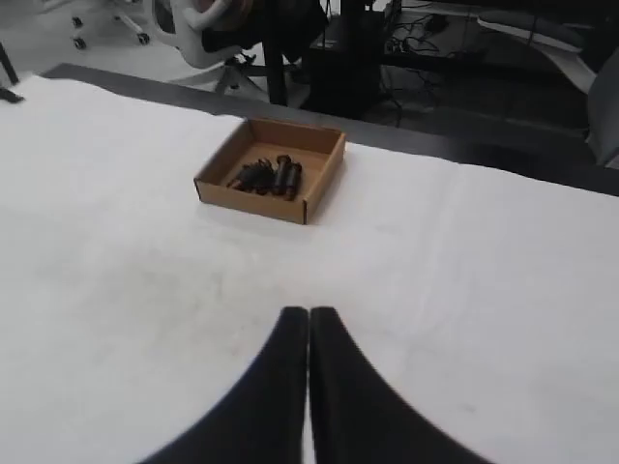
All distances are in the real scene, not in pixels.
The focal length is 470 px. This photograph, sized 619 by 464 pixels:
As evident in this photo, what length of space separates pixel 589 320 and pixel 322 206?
313 mm

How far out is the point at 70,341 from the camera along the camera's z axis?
467 mm

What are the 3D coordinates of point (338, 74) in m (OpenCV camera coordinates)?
(0.108, -0.523, 1.828)

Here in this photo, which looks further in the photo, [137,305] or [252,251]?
[252,251]

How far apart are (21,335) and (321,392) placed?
48.8 cm

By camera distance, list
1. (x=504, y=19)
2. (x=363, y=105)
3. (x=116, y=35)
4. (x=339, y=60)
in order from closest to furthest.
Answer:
(x=504, y=19), (x=339, y=60), (x=363, y=105), (x=116, y=35)

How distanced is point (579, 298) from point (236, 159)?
0.454 metres

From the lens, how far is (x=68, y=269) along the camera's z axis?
536 mm

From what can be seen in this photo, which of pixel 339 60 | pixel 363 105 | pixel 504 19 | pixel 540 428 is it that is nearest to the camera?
pixel 540 428

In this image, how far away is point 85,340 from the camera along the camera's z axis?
468 mm

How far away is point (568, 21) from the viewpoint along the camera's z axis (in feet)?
3.908

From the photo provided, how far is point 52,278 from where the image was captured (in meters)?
0.526

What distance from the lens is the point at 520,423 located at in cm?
40.1

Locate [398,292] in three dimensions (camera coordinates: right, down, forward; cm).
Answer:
(9.4, 8.6, 50.3)

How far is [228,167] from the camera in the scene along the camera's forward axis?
66.0cm

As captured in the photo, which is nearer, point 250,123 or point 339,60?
point 250,123

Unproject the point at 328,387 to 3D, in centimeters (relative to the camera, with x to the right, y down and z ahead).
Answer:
(0.3, 3.0, 8.2)

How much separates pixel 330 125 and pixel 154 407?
47.9cm

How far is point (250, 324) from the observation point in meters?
0.478

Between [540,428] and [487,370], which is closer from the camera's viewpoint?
[540,428]

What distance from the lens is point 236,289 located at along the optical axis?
51.0cm

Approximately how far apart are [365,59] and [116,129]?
1.441 metres

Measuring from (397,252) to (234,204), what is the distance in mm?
211
